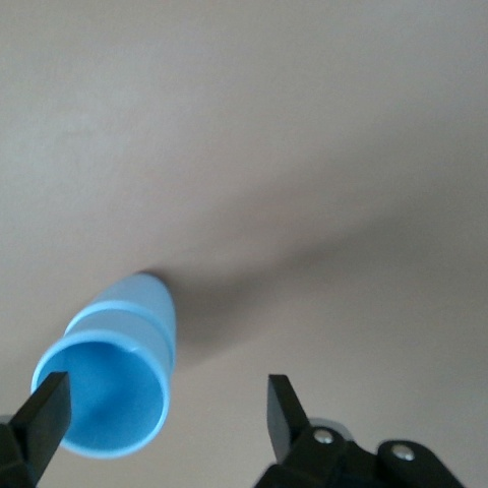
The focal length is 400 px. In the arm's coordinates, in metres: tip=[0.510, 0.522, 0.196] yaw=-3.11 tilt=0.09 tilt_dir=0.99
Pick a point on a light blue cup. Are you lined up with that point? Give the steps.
Light blue cup: pixel (108, 332)
Where the gripper would land: (195, 269)
Error right in the image ≈ -0.040 m
Error up in the image ≈ 0.003 m
Image right, in the arm's axes = (cos(yaw), sin(yaw)) = (cos(-3.11), sin(-3.11)) = (-1.000, -0.032)
Image up, in the arm's axes = (-sin(yaw), cos(yaw)) = (0.032, -1.000)
Move = error right × image right + error up × image up = -0.040 × (-1.000, -0.032) + 0.003 × (0.032, -1.000) = (0.040, -0.002) m
New position = tip + move = (0.510, 0.522) + (0.040, -0.002) = (0.550, 0.520) m
Distance to move = √(0.040² + (-0.002)²) = 0.040 m
Lined up (within 0.02 m)? 0.040 ≥ 0.02, so no
